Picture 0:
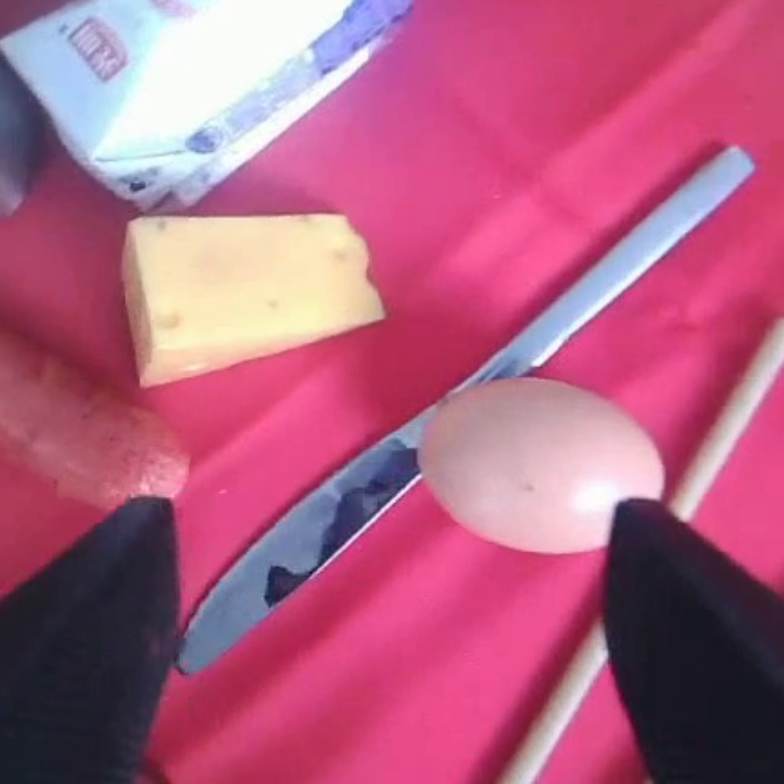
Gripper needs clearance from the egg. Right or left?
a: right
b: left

b

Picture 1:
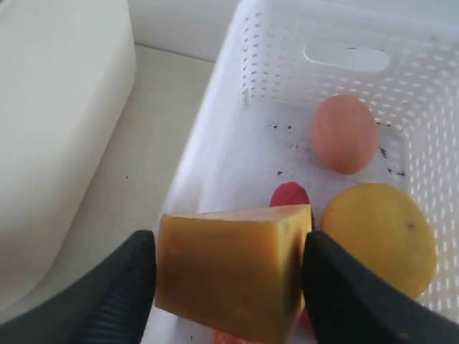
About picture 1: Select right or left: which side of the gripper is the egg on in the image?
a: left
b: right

b

